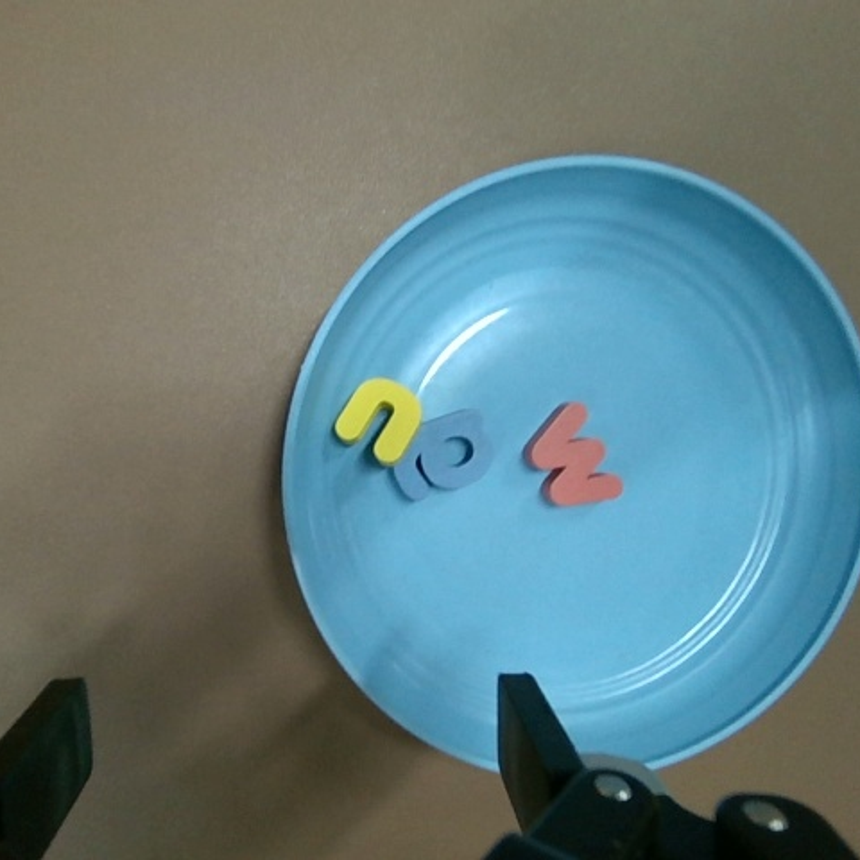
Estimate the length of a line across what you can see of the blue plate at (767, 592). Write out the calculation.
Physical size ≈ 19.0 cm
Edge pixels: (578, 158), (585, 749)
Size in the image = √((585 - 578)² + (749 - 158)²) = 591 px
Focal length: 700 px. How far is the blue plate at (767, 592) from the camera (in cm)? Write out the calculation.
Depth = focal length · physical size / size in the image = 700 · 19.0 / 591 = 22.5 cm
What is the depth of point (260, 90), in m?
0.22
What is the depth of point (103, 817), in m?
0.23
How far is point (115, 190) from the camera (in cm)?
21.8
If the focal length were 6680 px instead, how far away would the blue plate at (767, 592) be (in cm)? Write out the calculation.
Depth = focal length · physical size / size in the image = 6680 · 19.0 / 591 = 214.8 cm
